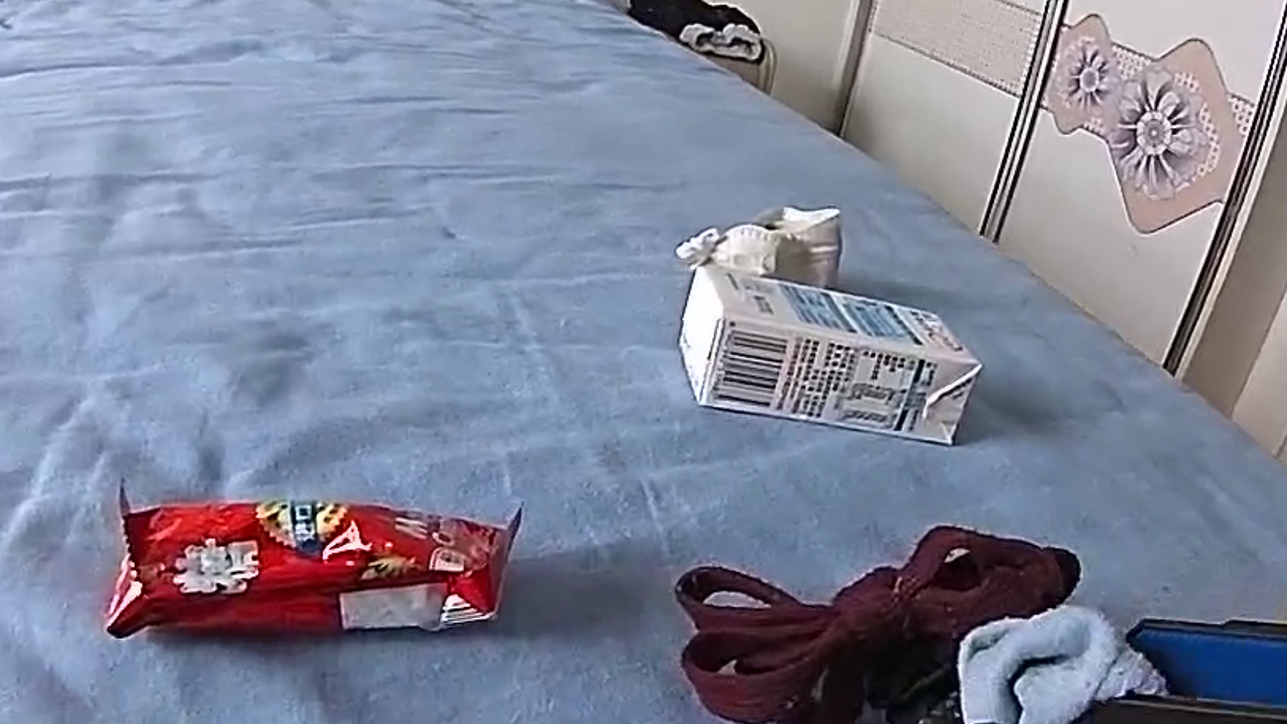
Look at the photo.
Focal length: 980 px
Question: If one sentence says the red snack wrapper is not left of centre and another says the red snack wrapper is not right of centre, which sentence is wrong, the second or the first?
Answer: The first.

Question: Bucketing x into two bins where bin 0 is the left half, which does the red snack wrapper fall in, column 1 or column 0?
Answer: Column 0.

